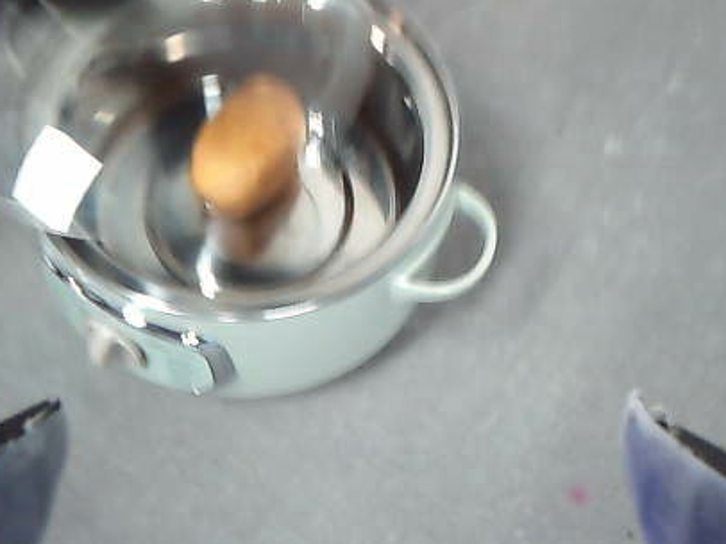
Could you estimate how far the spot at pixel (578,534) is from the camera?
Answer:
roughly 49.2 cm
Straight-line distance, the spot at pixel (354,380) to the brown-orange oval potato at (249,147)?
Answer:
roughly 16.6 cm
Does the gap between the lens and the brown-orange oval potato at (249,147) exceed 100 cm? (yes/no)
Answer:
no
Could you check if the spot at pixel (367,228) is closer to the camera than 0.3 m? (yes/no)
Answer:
no
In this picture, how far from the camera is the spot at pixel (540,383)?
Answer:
roughly 53.2 cm
